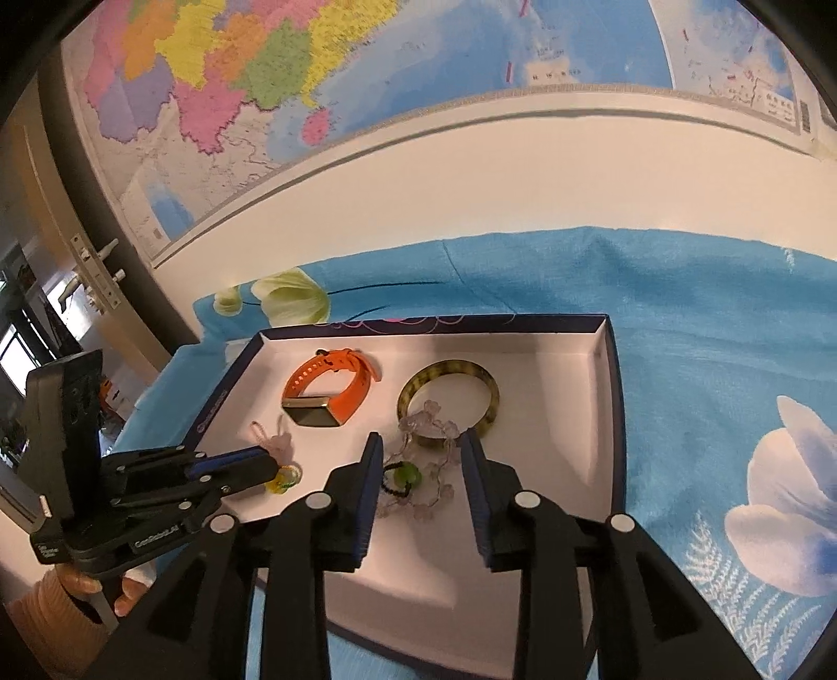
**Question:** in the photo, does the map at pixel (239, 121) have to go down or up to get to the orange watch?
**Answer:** down

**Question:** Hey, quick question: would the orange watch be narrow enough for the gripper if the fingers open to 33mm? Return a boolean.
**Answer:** false

